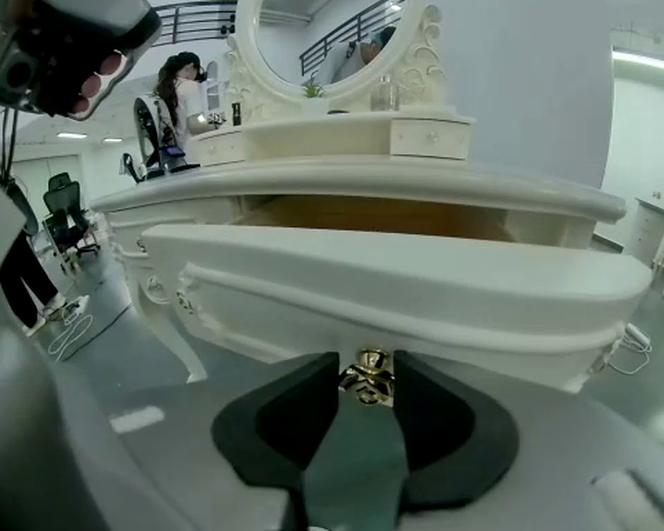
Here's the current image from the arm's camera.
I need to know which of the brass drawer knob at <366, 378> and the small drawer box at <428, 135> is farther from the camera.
The small drawer box

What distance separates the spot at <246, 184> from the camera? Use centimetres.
20.7 cm

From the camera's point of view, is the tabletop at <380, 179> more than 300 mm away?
No

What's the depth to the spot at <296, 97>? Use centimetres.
45.9 cm

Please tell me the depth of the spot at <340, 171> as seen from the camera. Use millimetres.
167 mm

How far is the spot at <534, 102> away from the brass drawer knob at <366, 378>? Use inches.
29.2 in

